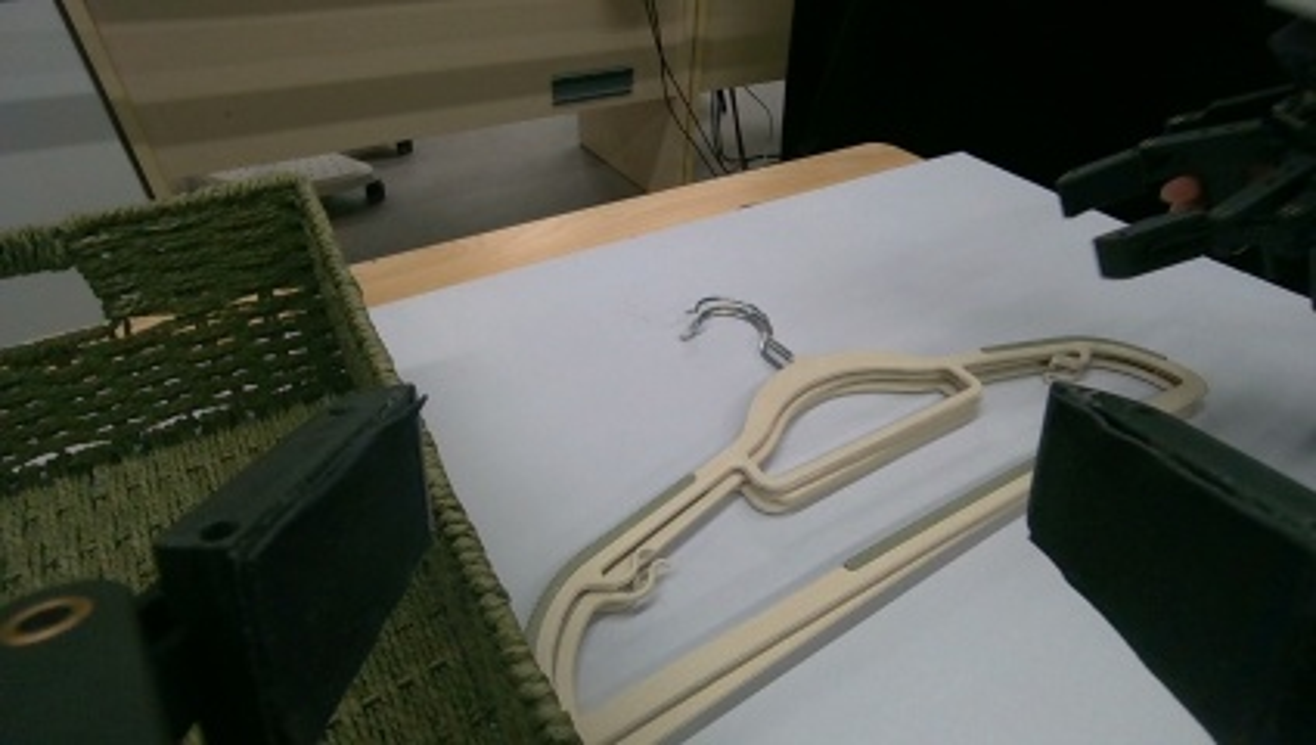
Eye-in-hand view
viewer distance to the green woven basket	31.7 cm
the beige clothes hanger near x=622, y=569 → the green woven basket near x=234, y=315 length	21.8 cm
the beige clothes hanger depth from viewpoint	28.8 cm
